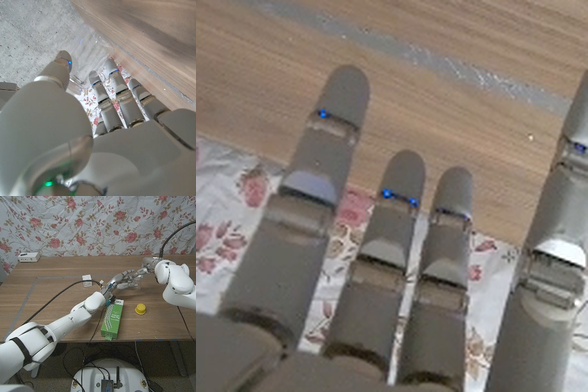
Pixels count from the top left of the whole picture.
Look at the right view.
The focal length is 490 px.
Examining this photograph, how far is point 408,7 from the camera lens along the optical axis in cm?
32.5

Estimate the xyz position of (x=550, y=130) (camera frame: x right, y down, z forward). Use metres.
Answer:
(0.120, -0.045, 0.365)

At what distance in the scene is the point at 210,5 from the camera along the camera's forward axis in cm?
40.1

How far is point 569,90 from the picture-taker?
0.325 m

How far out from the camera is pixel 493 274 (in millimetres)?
564

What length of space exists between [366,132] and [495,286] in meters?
0.223

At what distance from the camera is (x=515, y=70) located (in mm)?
330

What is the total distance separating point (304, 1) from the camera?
1.175 feet

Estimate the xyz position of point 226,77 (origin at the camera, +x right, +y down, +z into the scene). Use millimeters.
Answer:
(-137, -91, 479)

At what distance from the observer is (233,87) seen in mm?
492

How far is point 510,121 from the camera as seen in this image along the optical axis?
375 millimetres

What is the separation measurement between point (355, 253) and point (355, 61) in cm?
24.8

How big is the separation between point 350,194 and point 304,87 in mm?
178

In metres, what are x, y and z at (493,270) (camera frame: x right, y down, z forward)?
(0.121, 0.081, 0.566)

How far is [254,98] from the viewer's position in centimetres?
49.5

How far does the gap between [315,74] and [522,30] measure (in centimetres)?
18.3
